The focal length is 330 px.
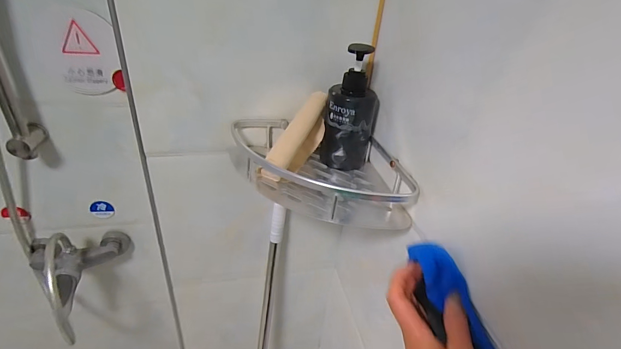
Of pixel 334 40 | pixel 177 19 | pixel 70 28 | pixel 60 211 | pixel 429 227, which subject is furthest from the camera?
pixel 60 211

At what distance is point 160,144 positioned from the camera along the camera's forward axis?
499 mm

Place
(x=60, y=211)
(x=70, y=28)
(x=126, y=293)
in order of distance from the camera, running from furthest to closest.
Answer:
(x=126, y=293)
(x=60, y=211)
(x=70, y=28)

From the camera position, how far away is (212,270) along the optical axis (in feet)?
2.204

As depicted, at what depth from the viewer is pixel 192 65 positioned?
46.2 cm

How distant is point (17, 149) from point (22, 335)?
82.3 centimetres

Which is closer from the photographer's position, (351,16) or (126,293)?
(351,16)

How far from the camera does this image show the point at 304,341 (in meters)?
0.880

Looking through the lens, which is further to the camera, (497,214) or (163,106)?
(163,106)

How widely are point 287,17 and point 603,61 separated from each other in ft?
1.180

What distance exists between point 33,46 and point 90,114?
0.138 metres

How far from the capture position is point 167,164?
52.2 cm

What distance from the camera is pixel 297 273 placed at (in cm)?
73.3

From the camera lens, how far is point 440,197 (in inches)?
14.21

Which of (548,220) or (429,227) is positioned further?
(429,227)

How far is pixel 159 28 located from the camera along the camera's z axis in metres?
0.425

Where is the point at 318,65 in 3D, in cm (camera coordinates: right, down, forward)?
(1.2, -16.0, 48.7)

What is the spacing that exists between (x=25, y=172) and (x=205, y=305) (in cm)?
45.6

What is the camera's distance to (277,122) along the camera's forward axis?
51.9 centimetres

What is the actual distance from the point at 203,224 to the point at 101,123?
0.972ft

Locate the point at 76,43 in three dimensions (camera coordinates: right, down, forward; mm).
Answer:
(-403, -226, 574)

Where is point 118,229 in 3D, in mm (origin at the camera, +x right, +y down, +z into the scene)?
(-463, 132, 806)

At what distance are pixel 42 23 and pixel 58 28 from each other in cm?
2.1
